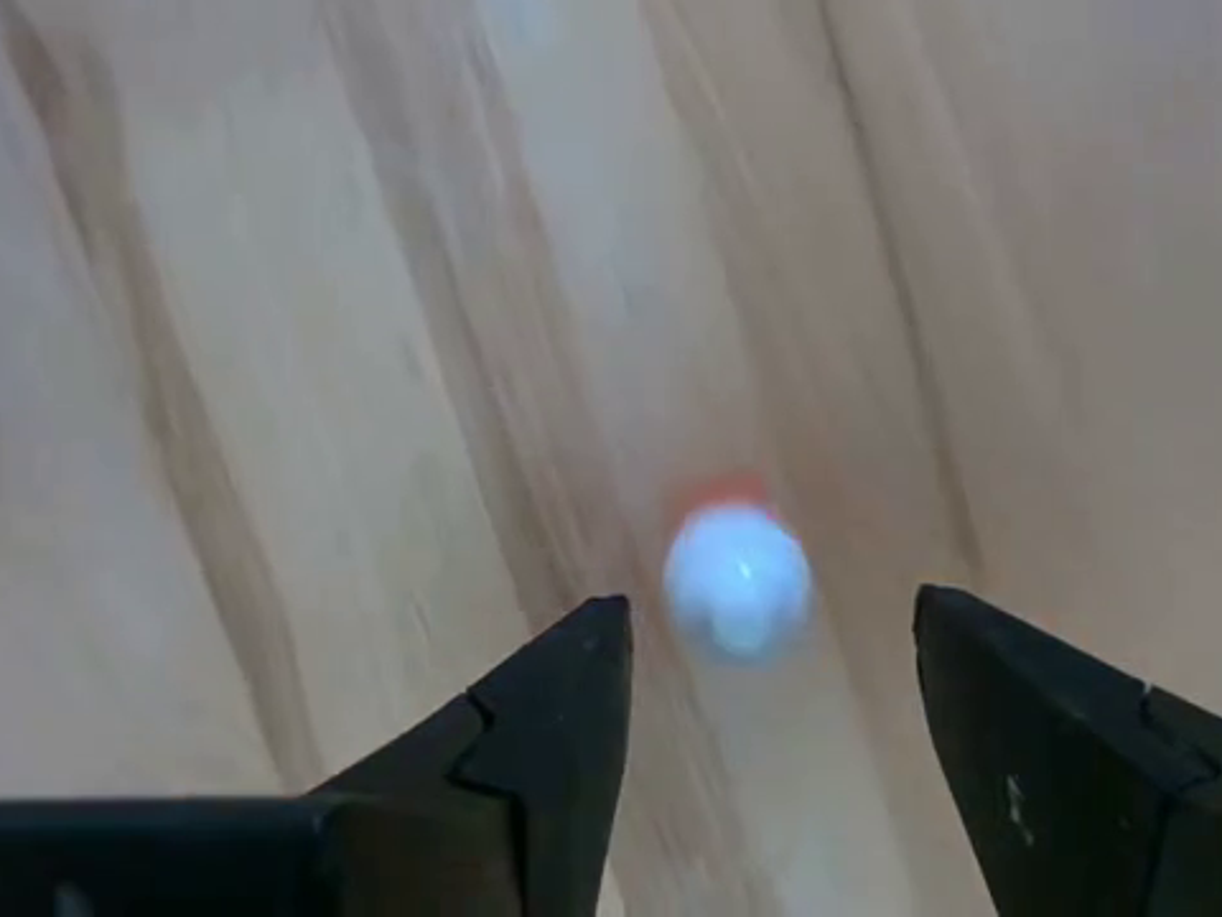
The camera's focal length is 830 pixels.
**Hey, how wide's the white cap?
1. 43 mm
2. 23 mm**
2

